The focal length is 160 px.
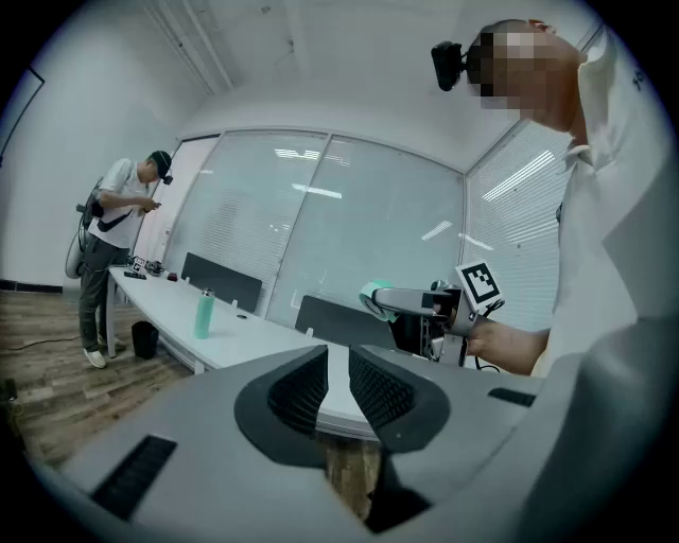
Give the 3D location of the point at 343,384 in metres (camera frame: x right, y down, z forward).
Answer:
(0.019, 0.457, 0.550)

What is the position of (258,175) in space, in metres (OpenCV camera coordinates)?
(-0.696, -0.813, 1.192)

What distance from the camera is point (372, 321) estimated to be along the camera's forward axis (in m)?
0.995

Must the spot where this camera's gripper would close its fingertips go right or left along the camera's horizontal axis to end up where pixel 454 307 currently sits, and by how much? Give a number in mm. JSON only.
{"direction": "right", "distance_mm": 151}

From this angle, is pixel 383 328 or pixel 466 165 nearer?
pixel 383 328

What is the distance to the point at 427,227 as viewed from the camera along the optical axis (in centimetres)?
110.2

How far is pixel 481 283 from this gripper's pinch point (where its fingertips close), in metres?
0.210

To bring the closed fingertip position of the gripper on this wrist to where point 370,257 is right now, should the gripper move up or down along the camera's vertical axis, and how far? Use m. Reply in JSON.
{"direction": "up", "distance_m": 0.133}

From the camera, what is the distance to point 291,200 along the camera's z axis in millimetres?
1149

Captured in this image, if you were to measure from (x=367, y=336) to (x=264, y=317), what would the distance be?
28.23 inches

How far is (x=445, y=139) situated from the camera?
1210mm

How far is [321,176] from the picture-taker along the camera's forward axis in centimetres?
116.8

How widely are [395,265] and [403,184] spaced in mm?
681

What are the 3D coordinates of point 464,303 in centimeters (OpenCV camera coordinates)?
(16.5, 4.6, 17.6)

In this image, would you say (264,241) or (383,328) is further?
(264,241)

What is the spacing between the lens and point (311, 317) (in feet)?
3.316

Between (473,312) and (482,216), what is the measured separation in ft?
4.361

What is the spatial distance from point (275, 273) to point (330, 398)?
2.823 ft

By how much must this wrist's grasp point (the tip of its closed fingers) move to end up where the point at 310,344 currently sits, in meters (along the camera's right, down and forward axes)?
(-0.173, 0.391, 0.771)

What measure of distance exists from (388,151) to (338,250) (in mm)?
1028

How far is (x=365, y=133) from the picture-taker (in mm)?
1220

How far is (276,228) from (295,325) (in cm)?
70.7

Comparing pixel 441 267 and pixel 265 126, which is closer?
pixel 441 267

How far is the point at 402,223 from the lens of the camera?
110.8 cm

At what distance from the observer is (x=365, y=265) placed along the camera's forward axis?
3.528ft
